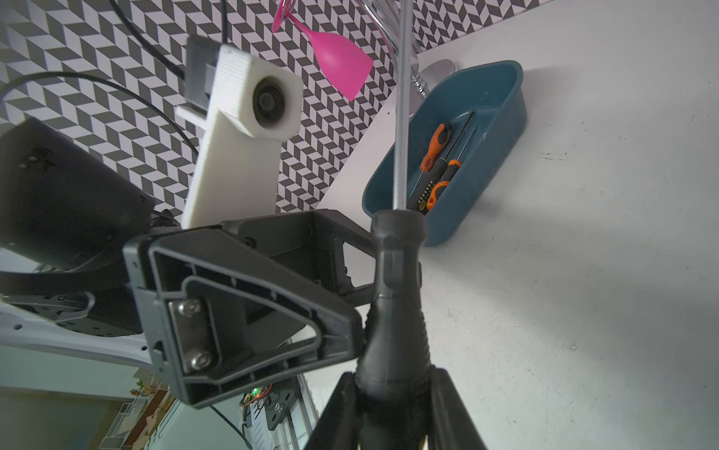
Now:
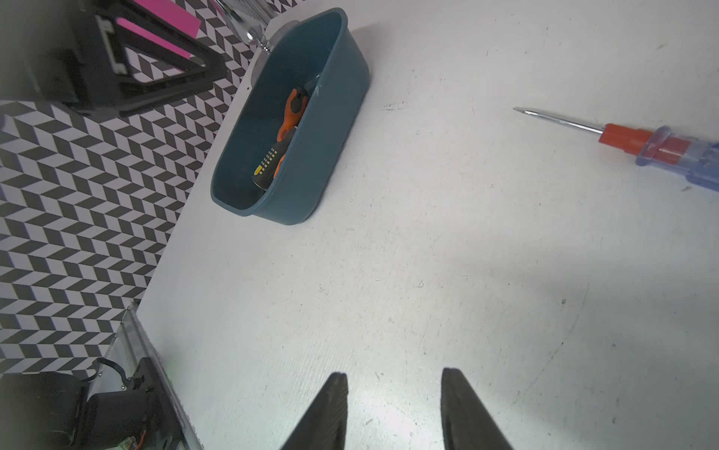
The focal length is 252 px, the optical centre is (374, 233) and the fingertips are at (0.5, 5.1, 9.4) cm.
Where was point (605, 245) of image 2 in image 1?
out of view
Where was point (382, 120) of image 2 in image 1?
[537, 167]
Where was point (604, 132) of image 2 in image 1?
out of view
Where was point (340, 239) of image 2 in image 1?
[475, 273]
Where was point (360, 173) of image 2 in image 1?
[504, 215]
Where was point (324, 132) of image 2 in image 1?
[479, 172]
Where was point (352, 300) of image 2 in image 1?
[484, 337]
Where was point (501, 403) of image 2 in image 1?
out of view
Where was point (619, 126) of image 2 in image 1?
out of view
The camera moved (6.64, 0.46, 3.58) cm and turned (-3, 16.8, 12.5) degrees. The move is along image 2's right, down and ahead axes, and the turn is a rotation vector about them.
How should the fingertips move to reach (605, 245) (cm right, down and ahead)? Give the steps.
Same point in image 1: out of view, so can't triangulate
Estimated depth ≈ 14.5 cm
Right of the camera = (x − centre x) × depth ÷ focal length = (605 − 374) × 14.5 ÷ 252 = 13.3 cm
Down from the camera = (y − centre y) × depth ÷ focal length = (245 − 233) × 14.5 ÷ 252 = 0.7 cm
From the fingertips = (right, down, depth) − fingertips = (13.3, 0.7, 14.5) − (0.5, 5.1, 9.4) = (12.8, -4.4, 5.1) cm
If I closed now, would that point be between the fingertips? no
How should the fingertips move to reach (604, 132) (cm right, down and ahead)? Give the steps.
Same point in image 1: out of view, so can't triangulate
Estimated depth ≈ 15.3 cm
Right of the camera ≈ 14.0 cm
Down from the camera ≈ -5.8 cm
From the fingertips = (right, down, depth) − fingertips = (14.0, -5.8, 15.3) − (0.5, 5.1, 9.4) = (13.5, -10.9, 5.9) cm
If I closed now, would that point be between the fingertips? no
